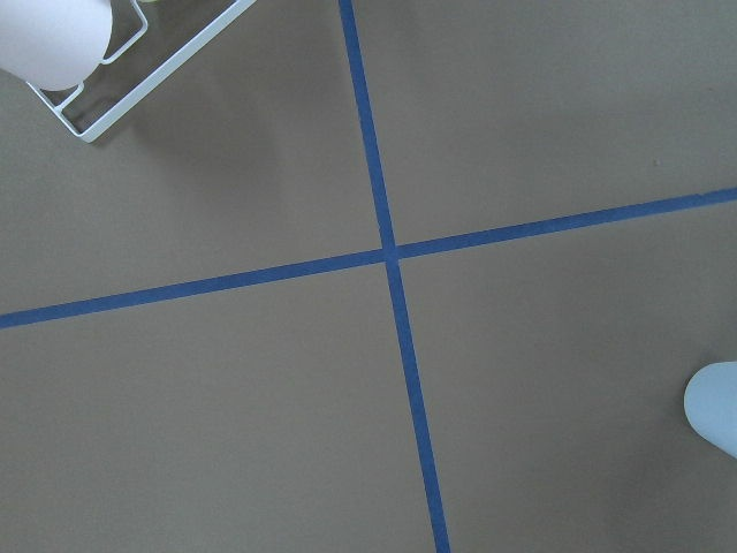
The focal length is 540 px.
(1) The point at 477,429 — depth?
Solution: 15.2 inches.
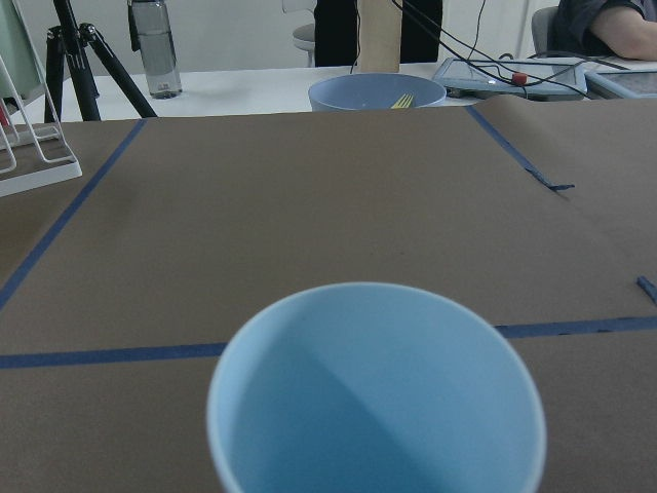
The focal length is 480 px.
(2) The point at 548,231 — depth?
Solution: 13.9 inches.
